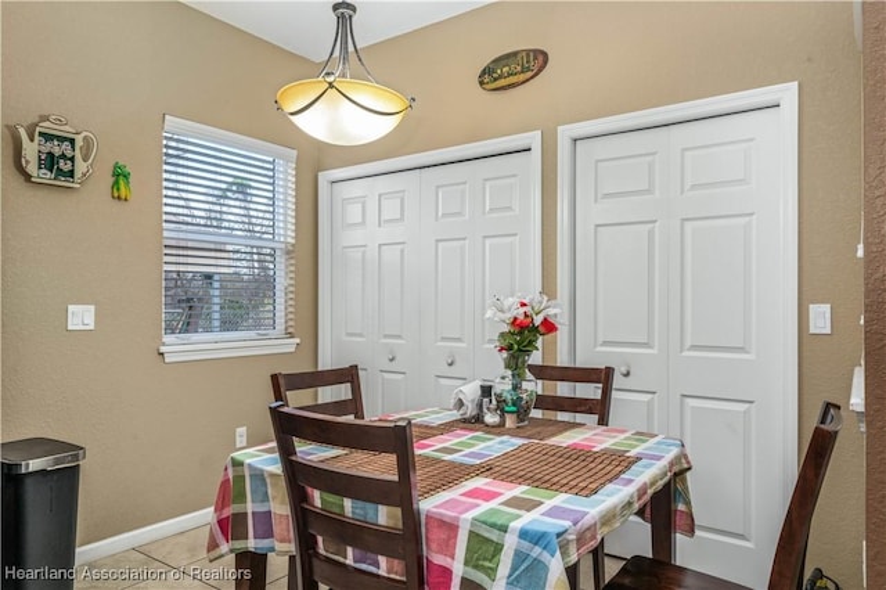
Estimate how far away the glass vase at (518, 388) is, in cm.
204.3
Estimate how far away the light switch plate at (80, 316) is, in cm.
271.1
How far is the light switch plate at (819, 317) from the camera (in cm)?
228.8
